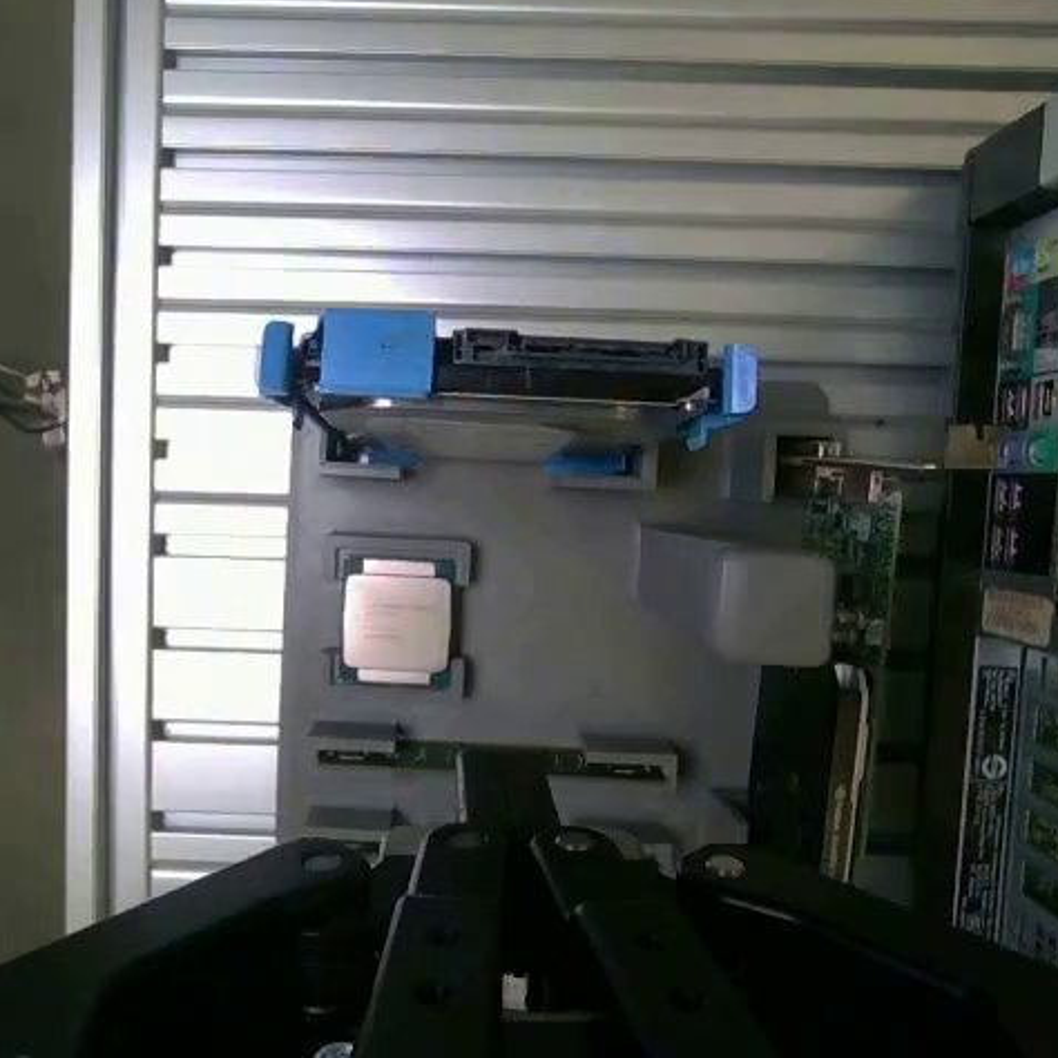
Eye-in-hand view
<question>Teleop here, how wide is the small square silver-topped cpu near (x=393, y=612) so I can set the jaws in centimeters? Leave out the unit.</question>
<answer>4.1</answer>
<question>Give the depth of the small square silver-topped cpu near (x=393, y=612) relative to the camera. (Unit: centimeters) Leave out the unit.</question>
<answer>34.7</answer>
